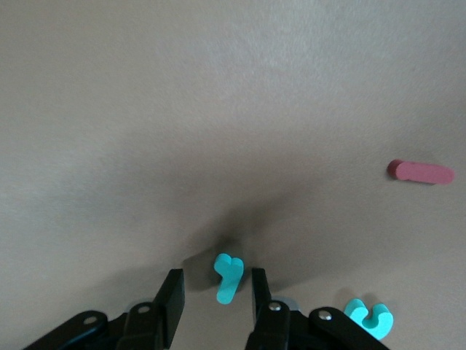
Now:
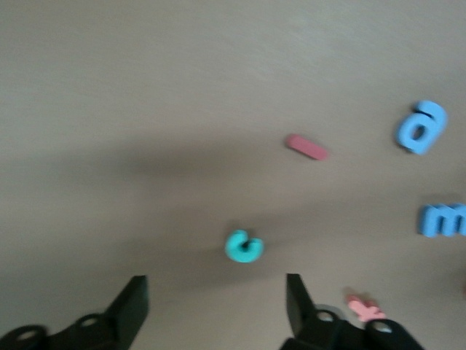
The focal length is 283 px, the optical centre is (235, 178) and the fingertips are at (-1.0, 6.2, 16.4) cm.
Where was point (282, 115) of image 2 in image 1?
[375, 141]
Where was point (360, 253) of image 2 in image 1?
out of view
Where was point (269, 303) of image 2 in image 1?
out of view
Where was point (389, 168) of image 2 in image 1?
out of view
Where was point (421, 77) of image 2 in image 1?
out of view
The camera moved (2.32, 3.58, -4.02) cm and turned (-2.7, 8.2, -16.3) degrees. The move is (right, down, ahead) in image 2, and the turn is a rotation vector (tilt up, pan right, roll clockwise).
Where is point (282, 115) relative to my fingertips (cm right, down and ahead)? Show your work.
Match in image 1: (375, 141)
Lens distortion: small
Without the rotation = (375, 141) rotated by (2.7, -8.2, 16.3) degrees = (335, 163)
Disparity in x = 335 - 282 = 53 px
Pixels from centre = 335 - 235 = 100 px
Depth = (focal length * move right - pixels from centre * move ahead) / disparity = (283 * 2.32 - 100 * (-4.02)) / 53 = (656.56 - (-402)) / 53 = 1058.56 / 53 = 20.0 cm
Right of the camera = (x - centre x) * depth / focal length = (282 - 235) * 20.0 / 283 = 3.3 cm
Down from the camera = (y - centre y) * depth / focal length = (115 - 178) * 20.0 / 283 = -4.5 cm
From the fingertips = (right, down, depth) - fingertips = (3.3, -4.5, 20.0) - (-1.0, 6.2, 16.4) = (4.3, -10.7, 3.6) cm
Between the fingers? no
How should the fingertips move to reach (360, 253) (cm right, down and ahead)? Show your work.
Match in image 1: out of view, so can't triangulate
Estimated depth ≈ 22.6 cm
Right of the camera = (x - centre x) * depth / focal length = (360 - 235) * 22.6 / 283 = 10.0 cm
Down from the camera = (y - centre y) * depth / focal length = (253 - 178) * 22.6 / 283 = 6.0 cm
From the fingertips = (right, down, depth) - fingertips = (10.0, 6.0, 22.6) - (-1.0, 6.2, 16.4) = (11.0, -0.2, 6.2) cm
Between the fingers? no
